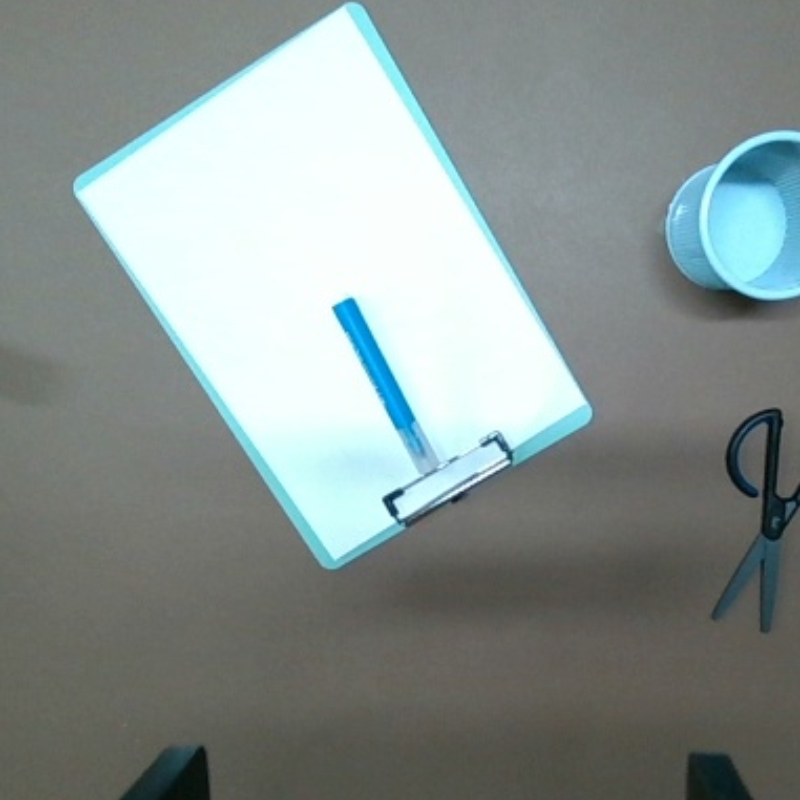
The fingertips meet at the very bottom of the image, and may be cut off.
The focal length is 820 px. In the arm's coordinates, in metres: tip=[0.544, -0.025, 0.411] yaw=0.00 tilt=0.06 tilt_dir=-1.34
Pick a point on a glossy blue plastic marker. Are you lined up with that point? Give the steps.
Glossy blue plastic marker: pixel (347, 311)
Spot straight below the gripper: (478, 460)
Offset right in the image ≈ -0.084 m
Offset up in the image ≈ 0.102 m
Image right, in the arm's axes = (cos(yaw), sin(yaw)) = (cos(0.00), sin(0.00)) = (1.000, 0.000)
Image up, in the arm's axes = (-sin(yaw), cos(yaw)) = (0.000, 1.000)
Move = offset right * image right + offset up * image up = -0.084 * (1.000, 0.000) + 0.102 * (0.000, 1.000) = (-0.084, 0.102) m
Target = tip + move = (0.544, -0.025) + (-0.084, 0.102) = (0.460, 0.077) m
Length of the move = sqrt((-0.084)^2 + 0.102^2) = 0.132 m
Lined up (within 0.02 m)? 0.132 >= 0.02, so no
